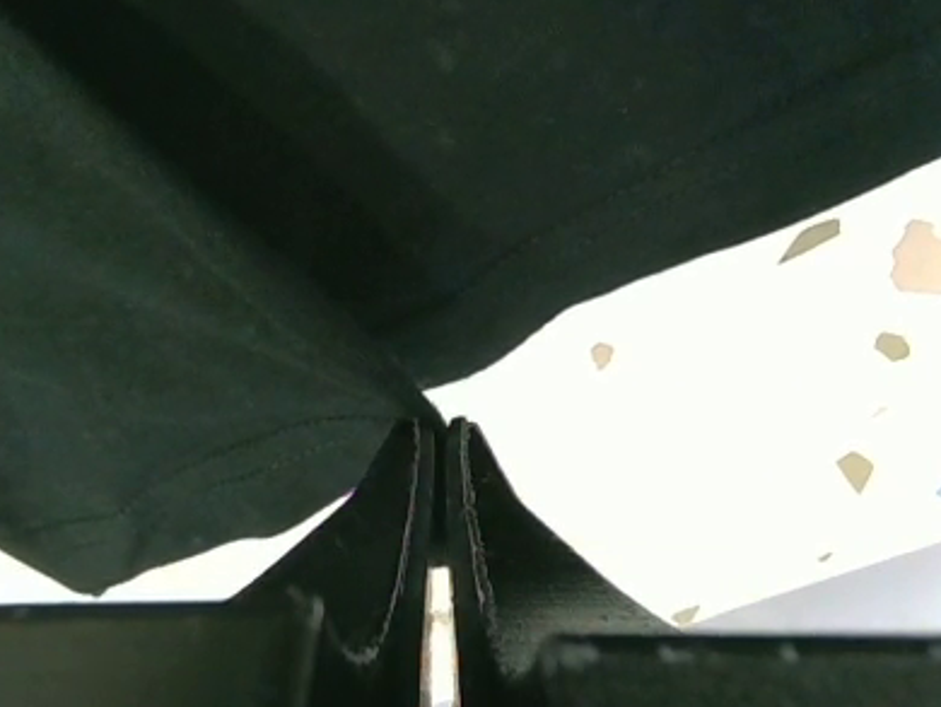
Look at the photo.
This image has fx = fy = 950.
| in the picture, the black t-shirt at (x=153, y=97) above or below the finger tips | above |
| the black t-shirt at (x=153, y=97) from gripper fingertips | 67 millimeters |
